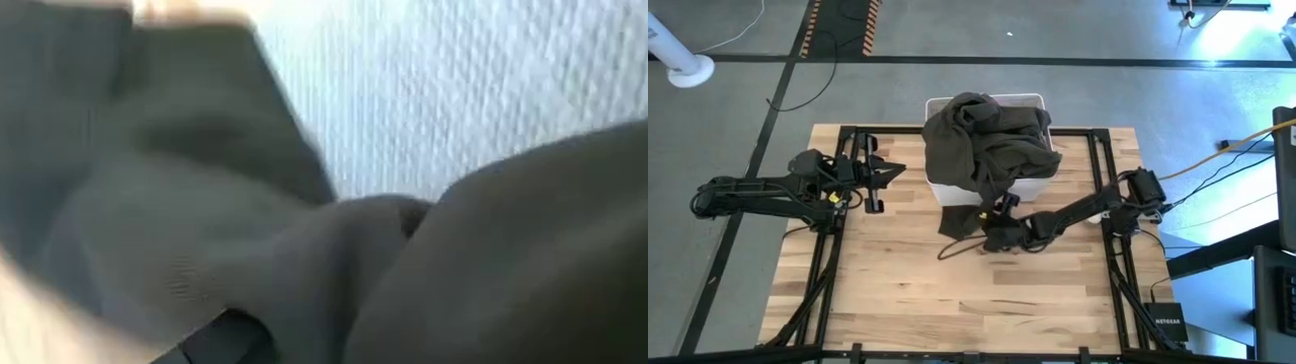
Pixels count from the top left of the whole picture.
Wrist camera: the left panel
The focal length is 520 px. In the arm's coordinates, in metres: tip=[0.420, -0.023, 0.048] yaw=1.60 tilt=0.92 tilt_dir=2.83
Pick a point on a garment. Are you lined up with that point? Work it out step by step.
Garment: pixel (358, 320)
Spot straight below the gripper: (375, 321)
Error right in the image ≈ -0.012 m
Error up in the image ≈ -0.007 m
Image right, in the arm's axes = (cos(yaw), sin(yaw)) = (cos(1.60), sin(1.60)) = (-0.029, 1.000)
Image up, in the arm's axes = (-sin(yaw), cos(yaw)) = (-1.000, -0.029)
Move = error right × image right + error up × image up = -0.012 × (-0.029, 1.000) + (-0.007) × (-1.000, -0.029) = (0.007, -0.012) m
Target = tip + move = (0.420, -0.023) + (0.007, -0.012) = (0.427, -0.035) m
Length of the move = √(0.007² + (-0.012)²) = 0.014 m
Lined up (within 0.02 m)? 0.014 < 0.02, so yes
